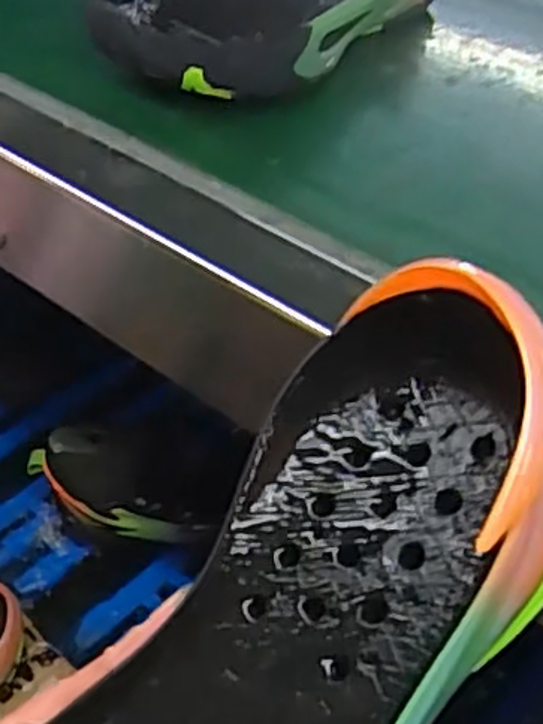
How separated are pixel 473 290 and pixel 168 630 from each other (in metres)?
0.122

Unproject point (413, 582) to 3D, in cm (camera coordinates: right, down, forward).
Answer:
(3.5, 5.5, 22.7)

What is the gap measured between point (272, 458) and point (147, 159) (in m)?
0.222

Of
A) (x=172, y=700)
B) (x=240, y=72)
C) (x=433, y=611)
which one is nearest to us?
(x=433, y=611)

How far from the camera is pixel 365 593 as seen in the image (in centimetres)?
23.1

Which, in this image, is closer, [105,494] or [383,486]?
[383,486]

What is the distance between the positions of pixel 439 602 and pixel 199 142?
0.292 meters

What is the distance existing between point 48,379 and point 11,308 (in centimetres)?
15.8

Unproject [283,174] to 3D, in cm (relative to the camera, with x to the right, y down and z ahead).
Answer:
(0.3, -8.5, 42.8)

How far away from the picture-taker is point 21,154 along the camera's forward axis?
16.39 inches

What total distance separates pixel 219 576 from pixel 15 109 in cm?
30.1

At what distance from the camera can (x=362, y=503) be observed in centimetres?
24.6

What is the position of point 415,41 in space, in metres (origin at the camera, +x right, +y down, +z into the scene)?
(0.076, -0.176, 0.536)

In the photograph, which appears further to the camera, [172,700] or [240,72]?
[240,72]

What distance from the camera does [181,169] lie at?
0.421m

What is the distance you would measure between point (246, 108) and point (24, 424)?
469mm

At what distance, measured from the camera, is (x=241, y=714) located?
0.233m

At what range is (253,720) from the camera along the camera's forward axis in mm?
231

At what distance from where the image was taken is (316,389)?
256mm

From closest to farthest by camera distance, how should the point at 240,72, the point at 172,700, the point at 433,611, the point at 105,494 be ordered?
the point at 433,611 → the point at 172,700 → the point at 240,72 → the point at 105,494

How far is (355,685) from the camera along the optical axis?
0.220 meters

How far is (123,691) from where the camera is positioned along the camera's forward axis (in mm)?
248
